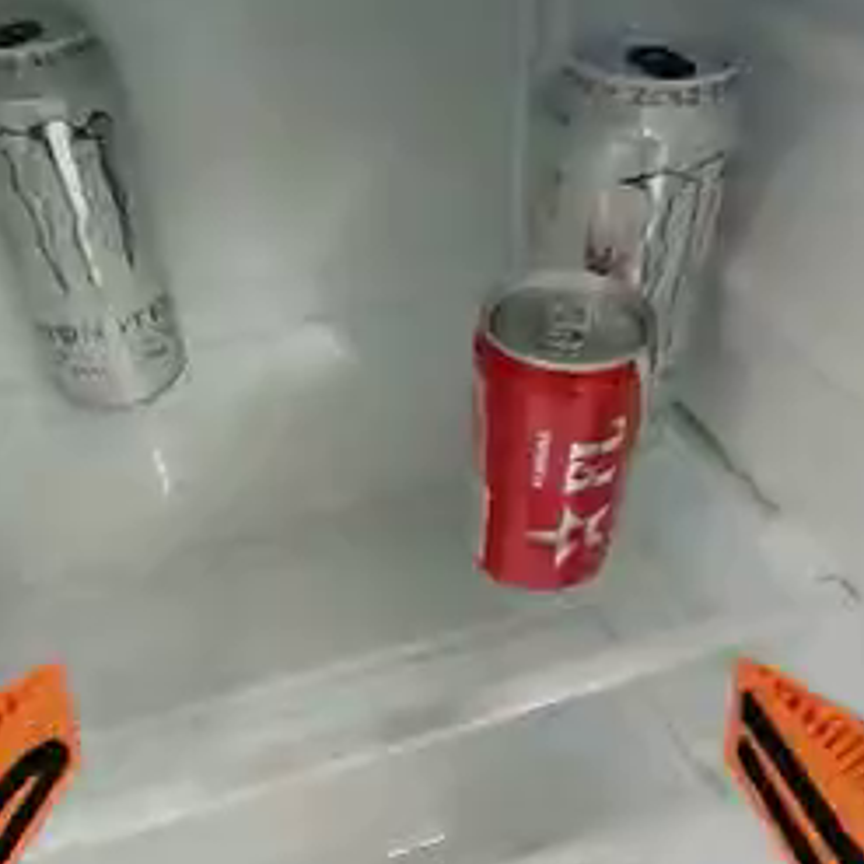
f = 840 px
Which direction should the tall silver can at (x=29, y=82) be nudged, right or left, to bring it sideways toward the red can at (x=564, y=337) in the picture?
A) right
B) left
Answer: A
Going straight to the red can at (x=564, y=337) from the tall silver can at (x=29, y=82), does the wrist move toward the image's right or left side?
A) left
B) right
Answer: B
